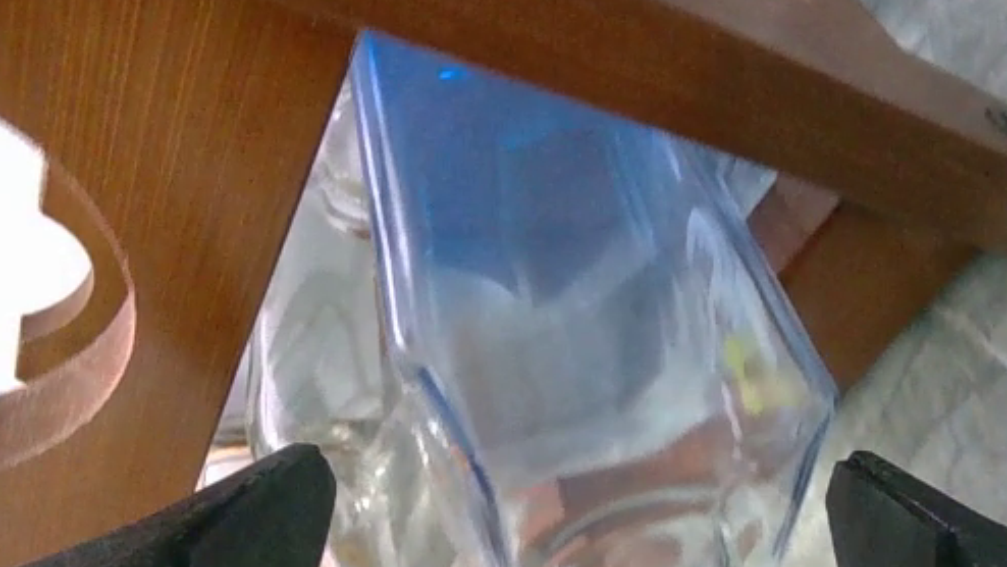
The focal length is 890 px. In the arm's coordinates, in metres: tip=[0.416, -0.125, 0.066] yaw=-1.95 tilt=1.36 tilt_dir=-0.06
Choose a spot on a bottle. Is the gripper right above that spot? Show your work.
Bottle: at (618, 382)
Going straight down, the gripper lands at: (831, 496)
Gap right in the image ≈ 0.028 m, ignoring height (the point only appears left of the landing spot because of the viewpoint)
Gap up in the image ≈ 0.005 m
Image right, in the arm's axes = (cos(yaw), sin(yaw)) = (cos(-1.95), sin(-1.95)) = (-0.370, -0.929)
Image up, in the arm's axes = (-sin(yaw), cos(yaw)) = (0.929, -0.370)
Move = gap right × image right + gap up × image up = 0.028 × (-0.370, -0.929) + 0.005 × (0.929, -0.370) = (-0.006, -0.028) m
Target = tip + move = (0.416, -0.125) + (-0.006, -0.028) = (0.410, -0.153) m
Length of the move = √((-0.006)² + (-0.028)²) = 0.029 m
Lined up (within 0.02 m)? 0.029 ≥ 0.02, so no
